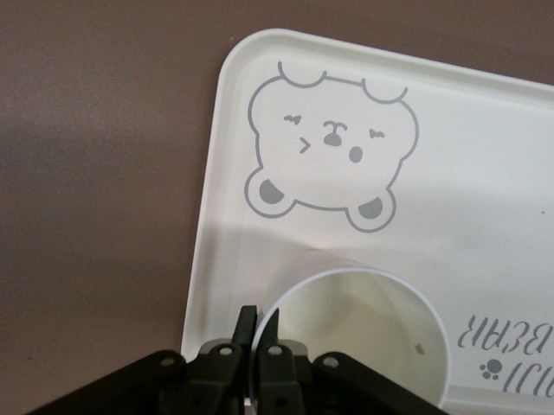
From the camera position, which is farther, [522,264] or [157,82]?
[522,264]

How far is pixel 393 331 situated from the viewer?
6.62 inches

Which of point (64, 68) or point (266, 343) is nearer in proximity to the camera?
point (266, 343)

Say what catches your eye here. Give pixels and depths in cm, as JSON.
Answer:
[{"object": "cup", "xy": [355, 338], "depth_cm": 18.8}]

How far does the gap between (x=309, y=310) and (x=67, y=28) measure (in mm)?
211

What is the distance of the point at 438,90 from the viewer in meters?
0.202

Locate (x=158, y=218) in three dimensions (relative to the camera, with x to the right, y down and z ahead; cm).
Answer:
(-7.3, 0.4, 20.2)

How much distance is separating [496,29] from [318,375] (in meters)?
0.224

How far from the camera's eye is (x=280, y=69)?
19.2 cm

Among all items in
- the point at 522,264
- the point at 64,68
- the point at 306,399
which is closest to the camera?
the point at 306,399

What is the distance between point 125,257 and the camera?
203mm

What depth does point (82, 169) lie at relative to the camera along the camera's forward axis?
195 millimetres

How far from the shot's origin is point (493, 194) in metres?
0.213

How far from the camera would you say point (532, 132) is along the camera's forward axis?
0.690ft

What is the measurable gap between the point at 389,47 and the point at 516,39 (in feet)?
0.262

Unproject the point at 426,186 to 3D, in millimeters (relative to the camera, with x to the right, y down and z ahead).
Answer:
(92, -16, 209)

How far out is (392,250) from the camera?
0.698ft

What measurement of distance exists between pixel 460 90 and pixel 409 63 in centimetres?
3.8
